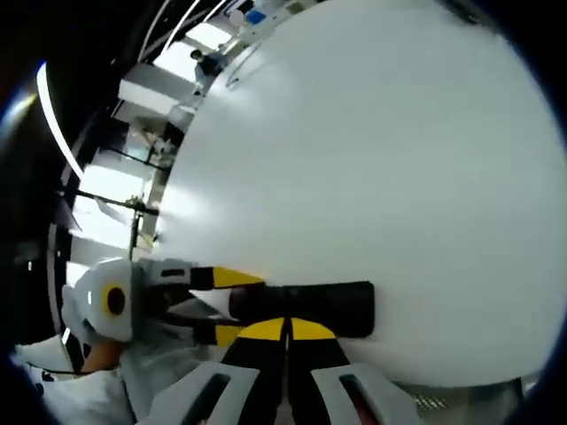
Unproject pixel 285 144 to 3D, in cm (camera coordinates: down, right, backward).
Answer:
(-10.2, 0.1, -21.0)

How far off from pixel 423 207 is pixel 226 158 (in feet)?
1.043

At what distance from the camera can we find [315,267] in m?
0.150

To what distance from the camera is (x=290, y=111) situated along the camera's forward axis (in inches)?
8.73

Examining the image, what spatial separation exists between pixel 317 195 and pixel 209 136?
1.416ft

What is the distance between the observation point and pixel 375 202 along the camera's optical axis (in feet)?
0.416

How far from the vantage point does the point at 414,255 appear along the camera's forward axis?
0.330 feet

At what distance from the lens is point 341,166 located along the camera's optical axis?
153 mm

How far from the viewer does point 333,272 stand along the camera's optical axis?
0.455 ft

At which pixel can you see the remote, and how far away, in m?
(306, 305), 0.129 m

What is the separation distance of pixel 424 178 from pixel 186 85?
15.866 feet

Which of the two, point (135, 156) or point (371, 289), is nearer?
point (371, 289)

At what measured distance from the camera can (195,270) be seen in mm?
147

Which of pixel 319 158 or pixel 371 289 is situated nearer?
pixel 371 289

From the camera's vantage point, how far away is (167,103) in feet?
9.184

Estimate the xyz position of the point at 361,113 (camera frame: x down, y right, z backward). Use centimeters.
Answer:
(-11.3, 7.5, -14.7)

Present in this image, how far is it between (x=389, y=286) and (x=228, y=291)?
0.183 meters

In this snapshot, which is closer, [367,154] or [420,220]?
[420,220]
